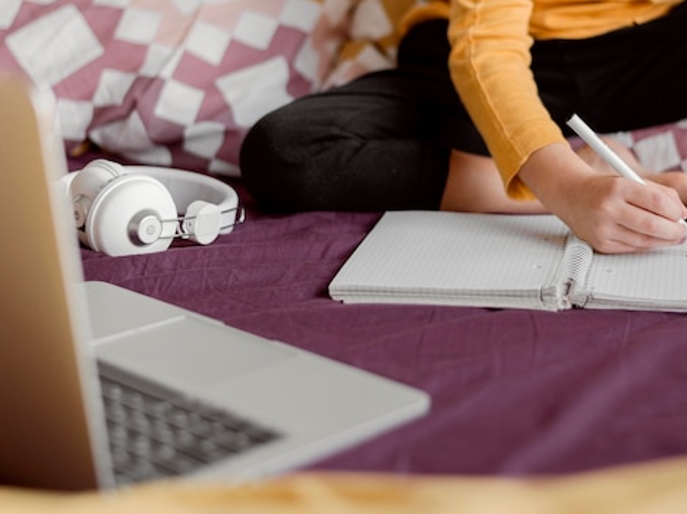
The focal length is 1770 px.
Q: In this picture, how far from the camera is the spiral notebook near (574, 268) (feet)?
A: 4.3
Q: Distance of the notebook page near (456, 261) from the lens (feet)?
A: 4.4
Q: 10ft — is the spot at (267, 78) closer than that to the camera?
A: Yes.
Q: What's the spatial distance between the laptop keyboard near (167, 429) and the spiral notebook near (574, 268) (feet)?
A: 1.3
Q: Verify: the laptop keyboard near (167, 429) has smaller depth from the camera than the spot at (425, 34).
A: Yes.
